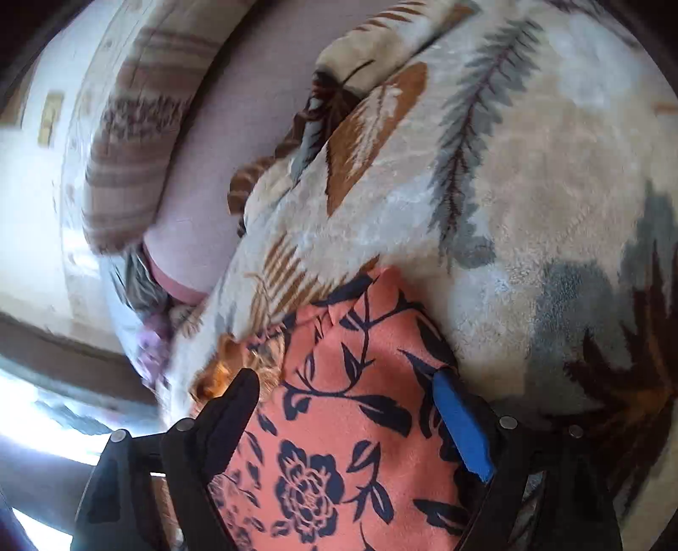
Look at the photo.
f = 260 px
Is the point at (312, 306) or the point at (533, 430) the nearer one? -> point at (533, 430)
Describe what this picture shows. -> A gripper with two dark fingers reaches toward a piece of floral fabric lying on a soft blanket with a leaf pattern, with cushions behind it.
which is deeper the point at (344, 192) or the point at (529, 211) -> point at (344, 192)
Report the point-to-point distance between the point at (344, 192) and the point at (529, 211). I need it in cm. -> 14.2
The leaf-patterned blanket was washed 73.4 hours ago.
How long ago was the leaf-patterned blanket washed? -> 73.4 hours ago
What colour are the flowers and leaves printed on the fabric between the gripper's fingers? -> They are dark navy or black.
